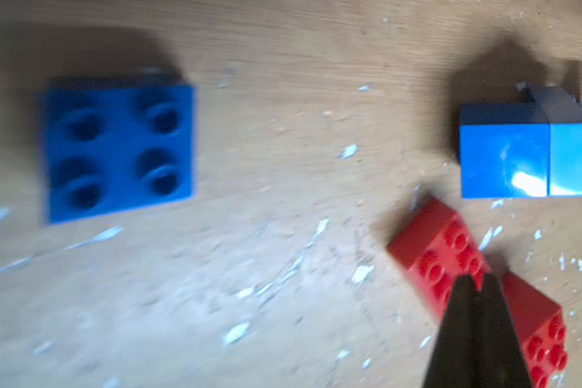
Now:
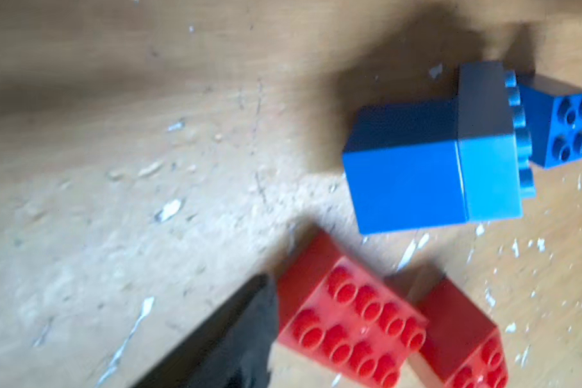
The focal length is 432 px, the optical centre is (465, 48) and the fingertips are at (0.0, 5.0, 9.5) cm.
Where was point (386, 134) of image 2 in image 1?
[494, 117]
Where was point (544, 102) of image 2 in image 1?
out of view
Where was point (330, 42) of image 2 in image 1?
[459, 47]
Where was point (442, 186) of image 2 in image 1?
[535, 160]
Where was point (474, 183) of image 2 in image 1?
[559, 160]
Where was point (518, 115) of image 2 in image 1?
out of view
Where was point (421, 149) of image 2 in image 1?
[523, 128]
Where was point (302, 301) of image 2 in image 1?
[427, 244]
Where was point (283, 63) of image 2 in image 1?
[430, 56]
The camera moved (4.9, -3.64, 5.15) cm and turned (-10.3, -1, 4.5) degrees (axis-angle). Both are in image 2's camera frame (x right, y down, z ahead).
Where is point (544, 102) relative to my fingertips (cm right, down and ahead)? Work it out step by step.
In image 1: out of view, so can't triangulate
Depth by eye ~ 19.6 cm
Right of the camera ~ 3.6 cm
Down from the camera ~ 2.3 cm
Offset = (right, down, depth) - fingertips = (3.6, 2.3, 19.6) - (0.0, 5.0, 9.5) = (3.6, -2.7, 10.1) cm
Between the fingers? no
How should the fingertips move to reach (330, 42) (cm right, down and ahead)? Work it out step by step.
In image 1: (459, 47)
Lens distortion: small
Corrected for the turn = (459, 47) rotated by (10.3, 1, -4.5) degrees = (463, -31)
Disparity in x = 463 - 330 = 133 px
Pixels from centre = 463 - 465 = -2 px
Depth = (focal length * move right - pixels from centre * move ahead) / disparity = (432 * 4.9 - (-2) * 5.15) / 133 = (2116.8 - (-10.3)) / 133 = 2127.1 / 133 = 16.0 cm
Right of the camera = (x - centre x) * depth / focal length = (330 - 465) * 16.0 / 432 = -5.0 cm
Down from the camera = (y - centre y) * depth / focal length = (42 - 48) * 16.0 / 432 = -0.2 cm
Offset = (right, down, depth) - fingertips = (-5.0, -0.2, 16.0) - (0.0, 5.0, 9.5) = (-5.0, -5.2, 6.5) cm
Between the fingers? no
